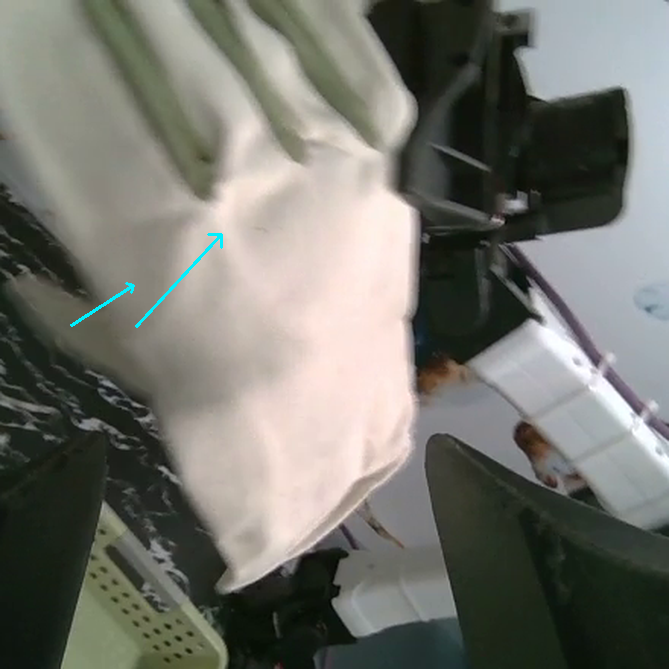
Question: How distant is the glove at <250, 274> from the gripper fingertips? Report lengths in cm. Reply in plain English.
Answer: The glove at <250, 274> lies roughly 4.5 centimetres from the fingertips.

